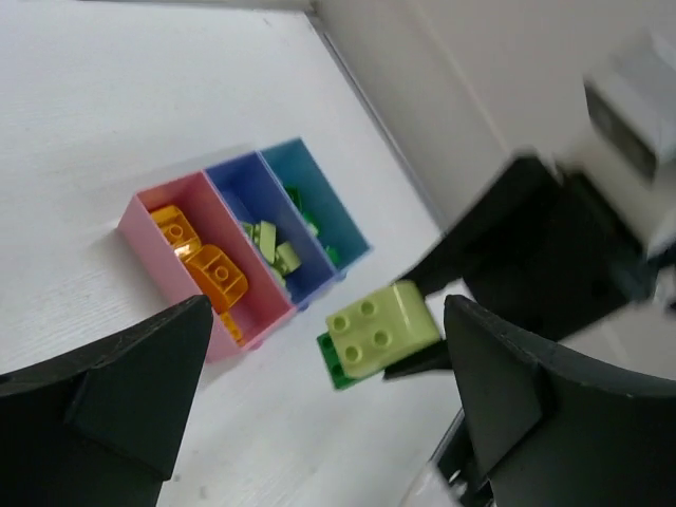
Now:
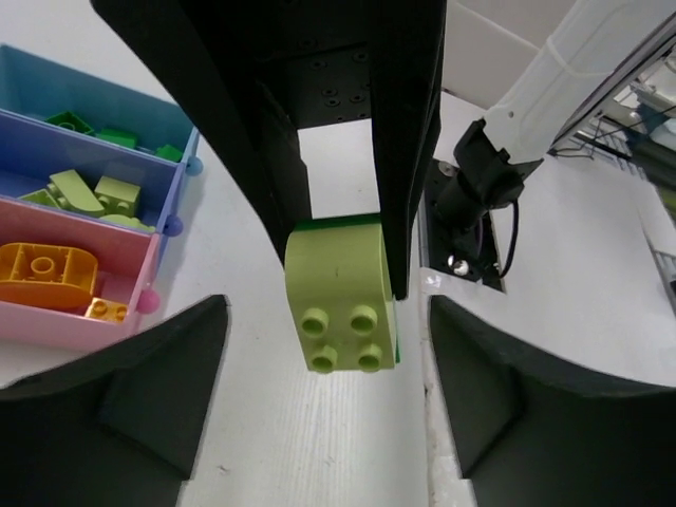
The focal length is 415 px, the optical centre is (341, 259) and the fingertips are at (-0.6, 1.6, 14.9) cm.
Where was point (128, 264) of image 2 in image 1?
[259, 307]
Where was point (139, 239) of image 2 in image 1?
[283, 302]
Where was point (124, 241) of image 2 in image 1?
[269, 292]
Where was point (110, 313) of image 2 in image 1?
[229, 328]
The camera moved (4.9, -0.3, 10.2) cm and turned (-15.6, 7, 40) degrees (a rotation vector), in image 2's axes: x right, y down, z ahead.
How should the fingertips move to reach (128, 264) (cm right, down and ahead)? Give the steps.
Match in image 1: (259, 307)
Lens distortion: small
With the camera's turn undone = (259, 307) rotated by (15.6, -7, -40) degrees = (223, 262)
Shift in x = 223 − 128 = 95 px
Pixels from centre = 223 − 341 = -118 px
Depth = (focal length × move right − pixels from centre × move ahead) / shift = (415 × 4.9 − (-118) × 10.2) / 95 = (2033.5 − (-1203.6)) / 95 = 3237.1 / 95 = 34.1 cm
Right of the camera ≈ -17.7 cm
Down from the camera ≈ 0.4 cm
From the fingertips = (right, down, depth) − fingertips = (-17.7, 0.4, 34.1) − (-0.6, 1.6, 14.9) = (-17.1, -1.2, 19.2) cm
Between the fingers? no
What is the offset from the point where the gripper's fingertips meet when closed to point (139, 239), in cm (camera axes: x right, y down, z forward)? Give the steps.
Match in image 1: (283, 302)
Lens distortion: small
With the camera's turn undone = (283, 302) rotated by (15.6, -7, -40) degrees = (238, 242)
Shift in x = 238 − 139 = 99 px
Pixels from centre = 238 − 341 = -103 px
Depth = (focal length × move right − pixels from centre × move ahead) / shift = (415 × 4.9 − (-103) × 10.2) / 99 = (2033.5 − (-1050.6)) / 99 = 3084.1 / 99 = 31.2 cm
Right of the camera = (x − centre x) × depth / focal length = (139 − 341) × 31.2 / 415 = -15.2 cm
Down from the camera = (y − centre y) × depth / focal length = (239 − 259) × 31.2 / 415 = -1.5 cm
From the fingertips = (right, down, depth) − fingertips = (-15.2, -1.5, 31.2) − (-0.6, 1.6, 14.9) = (-14.6, -3.1, 16.3) cm
Between the fingers? no
